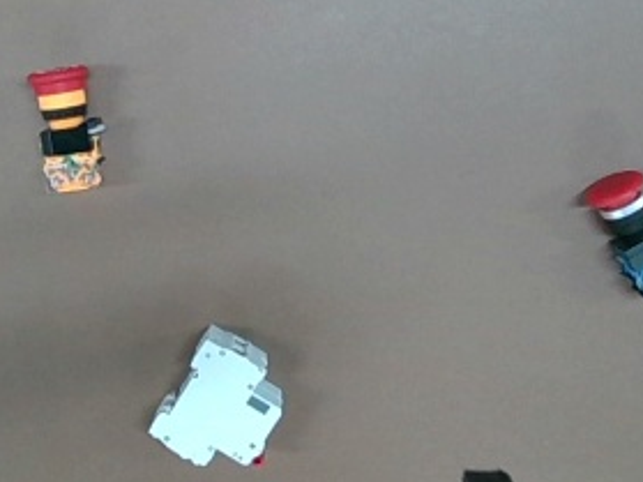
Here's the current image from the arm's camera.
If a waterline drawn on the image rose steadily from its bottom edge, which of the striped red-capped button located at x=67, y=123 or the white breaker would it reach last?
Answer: The striped red-capped button
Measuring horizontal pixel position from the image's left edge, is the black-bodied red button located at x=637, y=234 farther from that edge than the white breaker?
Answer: Yes
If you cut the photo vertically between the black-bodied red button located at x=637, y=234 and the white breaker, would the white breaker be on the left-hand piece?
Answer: Yes
